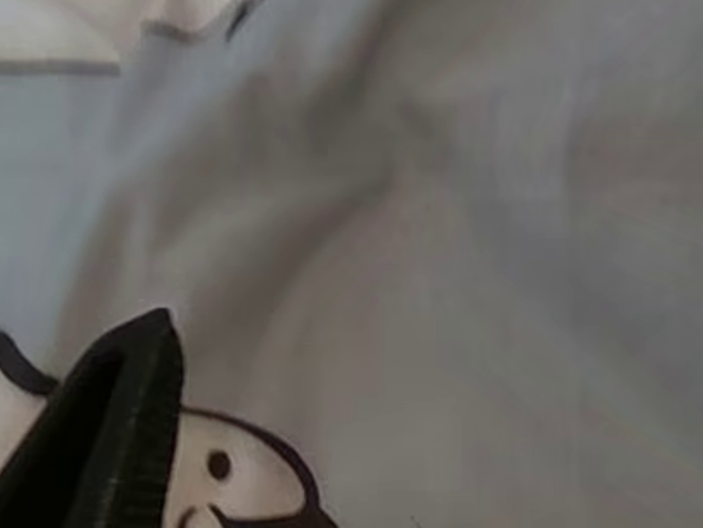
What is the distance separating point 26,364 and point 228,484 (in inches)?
1.68

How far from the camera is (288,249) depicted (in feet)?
0.616

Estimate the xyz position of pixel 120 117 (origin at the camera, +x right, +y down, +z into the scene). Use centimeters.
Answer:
(-4.1, -2.5, 19.8)

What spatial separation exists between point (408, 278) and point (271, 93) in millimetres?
39

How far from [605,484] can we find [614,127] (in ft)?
0.196

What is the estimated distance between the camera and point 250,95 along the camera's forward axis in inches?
7.41

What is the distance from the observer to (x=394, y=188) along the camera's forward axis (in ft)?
0.612

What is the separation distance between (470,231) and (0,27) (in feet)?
0.339

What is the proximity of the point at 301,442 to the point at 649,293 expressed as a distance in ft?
0.211

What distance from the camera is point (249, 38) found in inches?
7.47

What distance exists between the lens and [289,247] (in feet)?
0.616

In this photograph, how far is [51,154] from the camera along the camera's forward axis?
0.673 ft

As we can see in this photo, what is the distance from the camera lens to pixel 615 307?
0.180 metres

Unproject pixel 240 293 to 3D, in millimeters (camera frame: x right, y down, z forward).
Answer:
(-19, 5, 188)

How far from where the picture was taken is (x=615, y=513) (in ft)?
0.582

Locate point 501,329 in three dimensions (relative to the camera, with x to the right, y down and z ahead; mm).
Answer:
(25, 11, 183)

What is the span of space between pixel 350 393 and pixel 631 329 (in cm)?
4.9

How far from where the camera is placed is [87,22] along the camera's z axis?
0.209m
